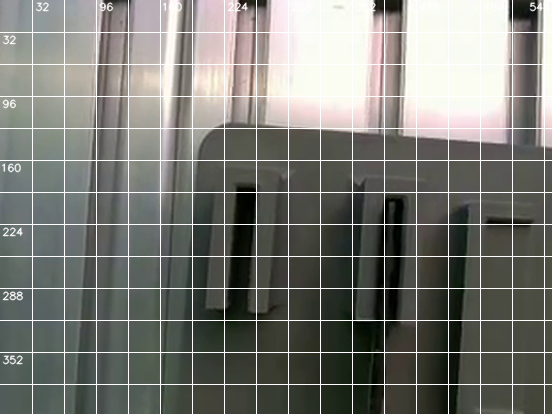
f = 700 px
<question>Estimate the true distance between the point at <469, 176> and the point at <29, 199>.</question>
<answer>Approximately 0.124 m.</answer>
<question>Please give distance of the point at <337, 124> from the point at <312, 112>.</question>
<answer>Around 0.008 m, point to point.</answer>
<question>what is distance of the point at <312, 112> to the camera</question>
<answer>Around 0.200 m.</answer>
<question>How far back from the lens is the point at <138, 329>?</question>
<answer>Close to 0.199 m.</answer>
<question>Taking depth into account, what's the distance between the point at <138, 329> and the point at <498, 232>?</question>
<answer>Best guess: 0.102 m.</answer>
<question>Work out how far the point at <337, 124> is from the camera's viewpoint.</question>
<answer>0.200 m.</answer>
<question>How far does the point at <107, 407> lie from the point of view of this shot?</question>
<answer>Somewhere near 0.199 m.</answer>
